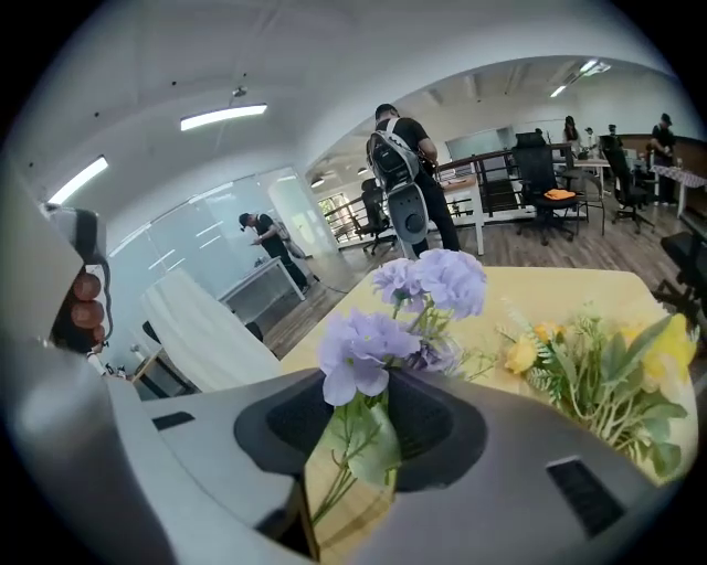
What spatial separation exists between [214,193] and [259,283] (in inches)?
76.26

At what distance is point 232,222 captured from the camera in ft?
8.66

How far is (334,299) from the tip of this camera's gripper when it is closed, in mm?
2225

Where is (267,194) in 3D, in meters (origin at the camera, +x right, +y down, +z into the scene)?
(-1.859, -1.913, 3.051)

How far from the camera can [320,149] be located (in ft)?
9.92

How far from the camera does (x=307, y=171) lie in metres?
3.58

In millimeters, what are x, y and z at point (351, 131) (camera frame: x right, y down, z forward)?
(-81, -2900, 2512)

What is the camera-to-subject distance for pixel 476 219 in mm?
1460

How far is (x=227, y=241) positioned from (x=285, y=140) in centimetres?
277.1

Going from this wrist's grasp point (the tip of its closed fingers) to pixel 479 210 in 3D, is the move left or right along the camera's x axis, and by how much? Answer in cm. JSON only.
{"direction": "right", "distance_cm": 128.9}

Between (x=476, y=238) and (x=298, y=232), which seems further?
(x=298, y=232)

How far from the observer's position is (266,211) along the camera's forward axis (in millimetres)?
3078

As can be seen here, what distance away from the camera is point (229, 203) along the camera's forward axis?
8.377ft

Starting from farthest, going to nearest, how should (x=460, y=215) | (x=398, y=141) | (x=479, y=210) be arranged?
(x=460, y=215), (x=479, y=210), (x=398, y=141)

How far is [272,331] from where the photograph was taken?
2271 mm

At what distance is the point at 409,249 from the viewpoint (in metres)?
2.40

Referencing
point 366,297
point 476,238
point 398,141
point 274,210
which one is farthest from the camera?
point 274,210

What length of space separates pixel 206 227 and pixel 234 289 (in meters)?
1.63

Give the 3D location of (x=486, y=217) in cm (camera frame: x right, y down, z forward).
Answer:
(203.3, -105.4, 212.9)

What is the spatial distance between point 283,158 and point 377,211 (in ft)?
8.75

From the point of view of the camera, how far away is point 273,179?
311.0cm

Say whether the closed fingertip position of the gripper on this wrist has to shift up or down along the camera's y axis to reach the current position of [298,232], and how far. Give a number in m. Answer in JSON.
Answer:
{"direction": "up", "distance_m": 1.287}

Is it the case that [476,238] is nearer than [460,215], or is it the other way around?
[476,238]

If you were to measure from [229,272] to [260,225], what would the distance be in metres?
1.11

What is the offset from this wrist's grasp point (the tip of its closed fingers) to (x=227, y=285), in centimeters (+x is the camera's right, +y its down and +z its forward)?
(-236.6, -5.4, 253.8)

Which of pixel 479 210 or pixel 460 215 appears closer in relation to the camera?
pixel 479 210

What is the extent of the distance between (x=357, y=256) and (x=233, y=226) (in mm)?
2505
